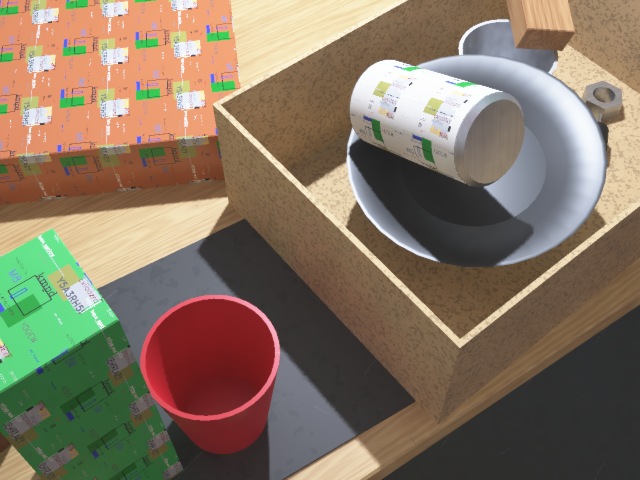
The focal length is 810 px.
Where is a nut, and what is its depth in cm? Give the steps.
Position in the image: (604, 95)
Opposite edges: (597, 82), (609, 118)
Size in the image = √((609 - 597)² + (118 - 82)²) = 38 px
Real size ≈ 3.7 cm
Depth = focal length · real size / size in the image = 810 · 3.7 / 38 = 78.9 cm
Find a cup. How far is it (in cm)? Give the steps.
Position in the image: (213, 370)
Opposite edges: (168, 311), (266, 419)
Size in the image = √((266 - 168)² + (419 - 311)²) = 146 px
Real size ≈ 9.8 cm
Depth = focal length · real size / size in the image = 810 · 9.8 / 146 = 54.4 cm
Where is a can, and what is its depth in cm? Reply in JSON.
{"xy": [438, 121], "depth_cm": 53.6}
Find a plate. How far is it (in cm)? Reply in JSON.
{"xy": [502, 209], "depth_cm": 61.0}
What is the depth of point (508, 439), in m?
1.540
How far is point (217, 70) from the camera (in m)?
0.706
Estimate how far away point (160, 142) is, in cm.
66.0
